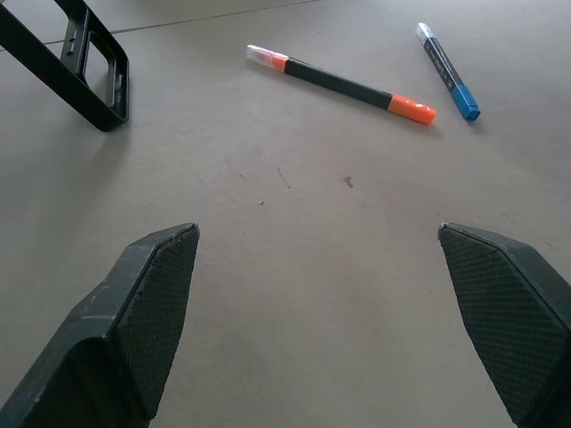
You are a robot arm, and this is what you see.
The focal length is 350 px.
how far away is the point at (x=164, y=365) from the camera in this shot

2.9 inches.

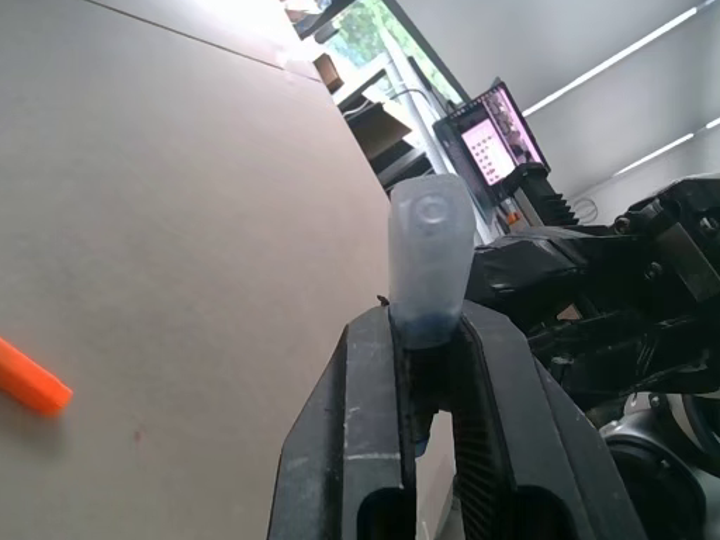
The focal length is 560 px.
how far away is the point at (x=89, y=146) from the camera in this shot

9.9 inches.

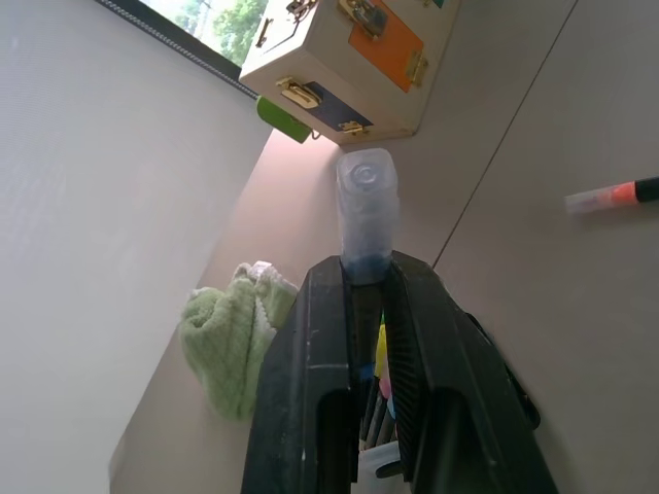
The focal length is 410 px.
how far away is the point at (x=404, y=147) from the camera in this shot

13.9 inches.

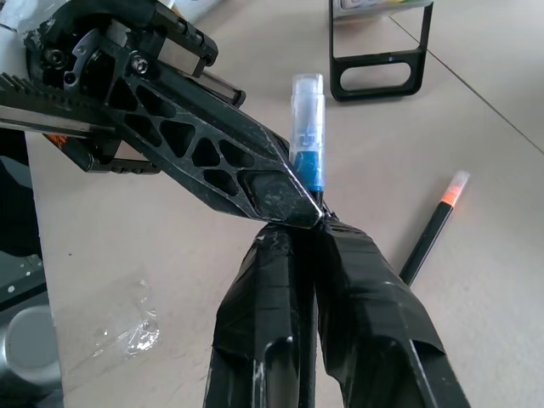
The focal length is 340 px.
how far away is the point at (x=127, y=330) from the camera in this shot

8.8 inches.

